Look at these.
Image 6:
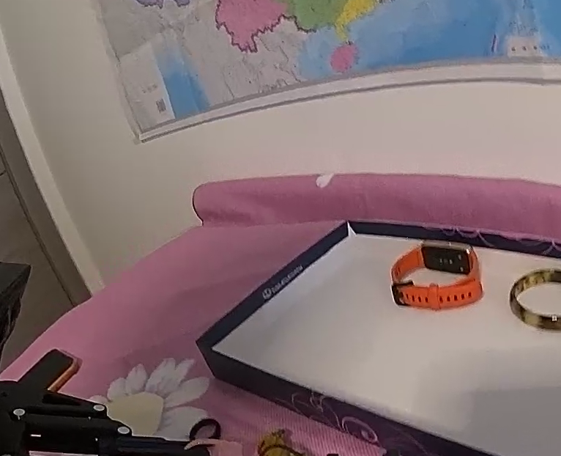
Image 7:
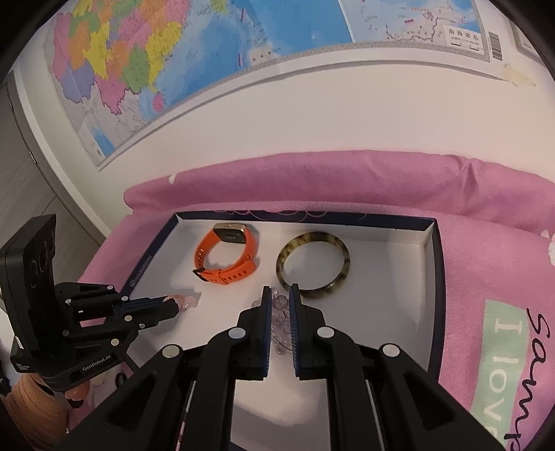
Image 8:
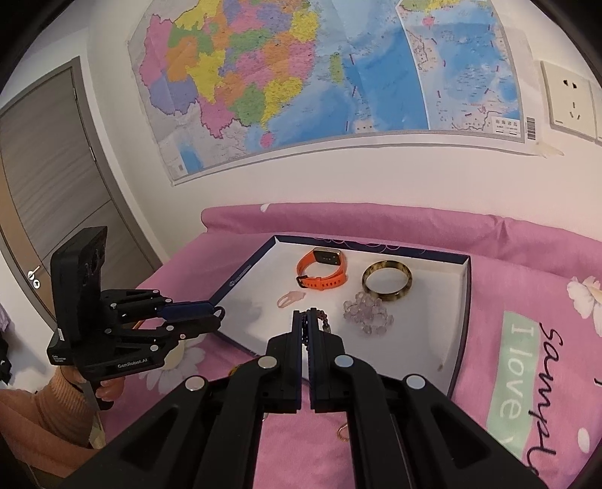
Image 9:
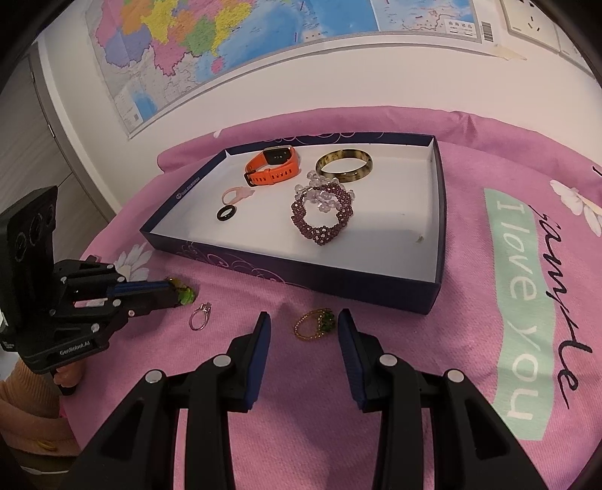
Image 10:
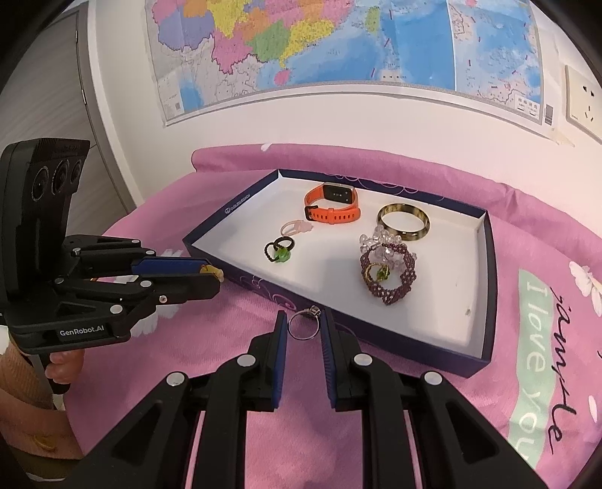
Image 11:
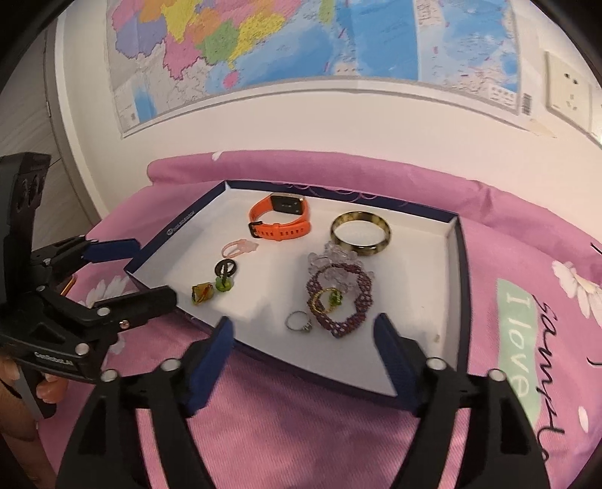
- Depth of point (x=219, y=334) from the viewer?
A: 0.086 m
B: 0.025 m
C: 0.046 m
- A
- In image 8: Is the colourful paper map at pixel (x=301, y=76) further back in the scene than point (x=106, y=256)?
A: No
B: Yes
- A
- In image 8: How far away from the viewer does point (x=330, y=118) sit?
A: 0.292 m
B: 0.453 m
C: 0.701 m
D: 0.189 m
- A
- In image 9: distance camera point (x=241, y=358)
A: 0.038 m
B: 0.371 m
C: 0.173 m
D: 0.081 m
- D
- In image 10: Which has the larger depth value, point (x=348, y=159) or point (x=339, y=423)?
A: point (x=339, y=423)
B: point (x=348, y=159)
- B
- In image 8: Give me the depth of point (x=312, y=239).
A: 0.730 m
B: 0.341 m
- B
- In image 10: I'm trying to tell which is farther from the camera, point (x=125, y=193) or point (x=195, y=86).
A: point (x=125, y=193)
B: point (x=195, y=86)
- A
